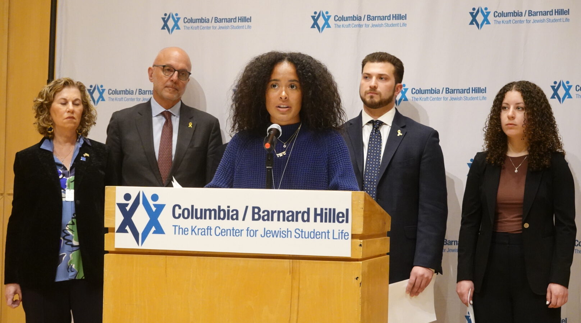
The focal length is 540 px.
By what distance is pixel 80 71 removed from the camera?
412cm

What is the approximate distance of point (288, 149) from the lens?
87.1 inches

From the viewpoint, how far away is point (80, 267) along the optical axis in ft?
9.28

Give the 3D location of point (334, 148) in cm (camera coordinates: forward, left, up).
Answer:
(220, -18, 5)

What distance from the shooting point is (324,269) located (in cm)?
160

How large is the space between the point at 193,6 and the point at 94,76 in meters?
0.92

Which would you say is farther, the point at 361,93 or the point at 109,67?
the point at 109,67

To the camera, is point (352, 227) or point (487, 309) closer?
point (352, 227)

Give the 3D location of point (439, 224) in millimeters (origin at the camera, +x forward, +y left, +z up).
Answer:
(2926, -804, -337)

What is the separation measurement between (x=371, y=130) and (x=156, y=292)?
72.1 inches

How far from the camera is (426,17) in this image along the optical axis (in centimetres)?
375

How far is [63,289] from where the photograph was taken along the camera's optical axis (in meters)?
2.81

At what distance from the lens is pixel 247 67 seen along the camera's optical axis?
2.42 metres

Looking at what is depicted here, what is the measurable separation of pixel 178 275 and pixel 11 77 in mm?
3244

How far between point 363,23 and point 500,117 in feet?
4.07

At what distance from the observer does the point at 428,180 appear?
2.98 meters

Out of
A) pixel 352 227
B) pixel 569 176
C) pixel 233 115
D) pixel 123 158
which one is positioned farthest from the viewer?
pixel 123 158

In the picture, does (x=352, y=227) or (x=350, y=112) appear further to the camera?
(x=350, y=112)

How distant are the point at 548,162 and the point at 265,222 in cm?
192

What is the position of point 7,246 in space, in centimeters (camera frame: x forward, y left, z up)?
(289, 150, -45)

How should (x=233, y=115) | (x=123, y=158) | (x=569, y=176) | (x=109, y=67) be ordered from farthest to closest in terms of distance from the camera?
1. (x=109, y=67)
2. (x=123, y=158)
3. (x=569, y=176)
4. (x=233, y=115)

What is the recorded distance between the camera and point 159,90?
3.57m

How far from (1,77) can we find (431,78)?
323cm
